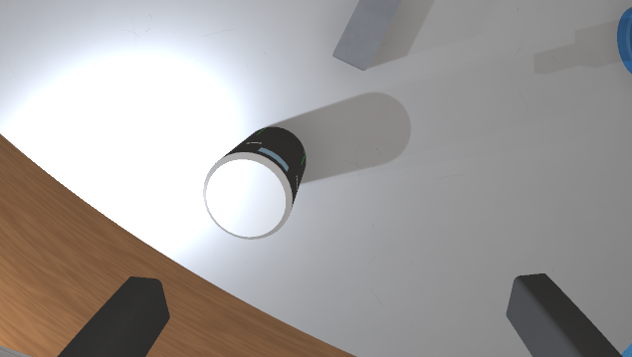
How far from the camera would you say the can near (256, 184) is?
(A) 12.7 cm
(B) 25.3 cm
(C) 50.7 cm
Answer:
B
From the camera, how far is pixel (214, 226)?
(A) 20.4 cm
(B) 10.4 cm
(C) 40.0 cm
(D) 5.3 cm
Answer:
C
Estimate the depth separation of pixel (420, 335) relative to pixel (282, 67).
(A) 16.7 cm
(B) 8.2 cm
Answer:
B
